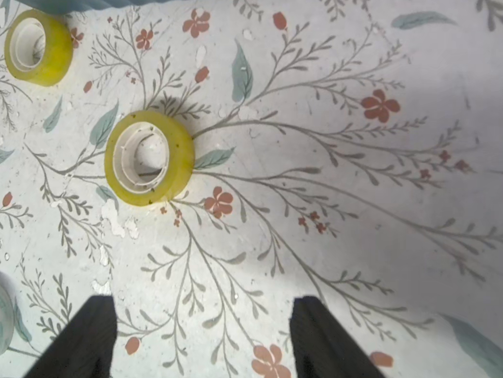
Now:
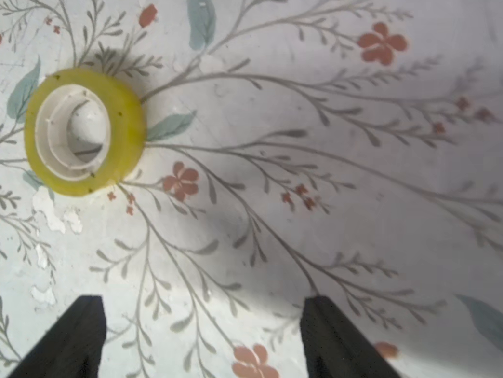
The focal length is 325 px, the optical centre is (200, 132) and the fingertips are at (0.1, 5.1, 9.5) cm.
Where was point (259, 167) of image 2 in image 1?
[281, 195]
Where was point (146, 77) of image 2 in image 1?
[197, 120]
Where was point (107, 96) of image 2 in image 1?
[168, 132]
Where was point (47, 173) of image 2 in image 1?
[119, 187]
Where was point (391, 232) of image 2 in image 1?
[387, 257]
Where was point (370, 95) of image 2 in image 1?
[371, 144]
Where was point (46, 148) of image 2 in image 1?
[120, 168]
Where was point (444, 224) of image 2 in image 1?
[431, 252]
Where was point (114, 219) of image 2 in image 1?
[164, 229]
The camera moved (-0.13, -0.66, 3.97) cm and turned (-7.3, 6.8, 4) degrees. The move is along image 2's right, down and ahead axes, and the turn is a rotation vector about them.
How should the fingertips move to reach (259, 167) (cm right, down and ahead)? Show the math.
Same point in image 1: (281, 195)
Lens distortion: small, but non-square pixels can throw off triangulation
Estimated depth: about 12.7 cm
Right of the camera = (x - centre x) * depth / focal length = (259 - 200) * 12.7 / 325 = 2.3 cm
Down from the camera = (y - centre y) * depth / focal length = (167 - 132) * 12.7 / 325 = 1.4 cm
Offset = (right, down, depth) - fingertips = (2.3, 1.4, 12.7) - (0.1, 5.1, 9.5) = (2.2, -3.7, 3.2) cm
Would closing now pinch that exact spot? no
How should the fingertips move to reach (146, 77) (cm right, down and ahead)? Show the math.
Same point in image 1: (197, 120)
Lens distortion: small
Without the rotation = (197, 120) rotated by (7.3, -6.8, -4) degrees = (156, 79)
Parallax in x = 156 - 146 = 10 px
Pixels from centre = 156 - 200 = -44 px
Depth = (focal length * move right - pixels from centre * move ahead) / parallax = (325 * (-0.13) - (-44) * 3.97) / 10 = (-42.25 - (-174.68)) / 10 = 132.43 / 10 = 13.2 cm
Right of the camera = (x - centre x) * depth / focal length = (146 - 200) * 13.2 / 325 = -2.2 cm
Down from the camera = (y - centre y) * depth / focal length = (77 - 132) * 13.2 / 325 = -2.2 cm
Offset = (right, down, depth) - fingertips = (-2.2, -2.2, 13.2) - (0.1, 5.1, 9.5) = (-2.3, -7.3, 3.7) cm
Would closing now pinch that exact spot? no
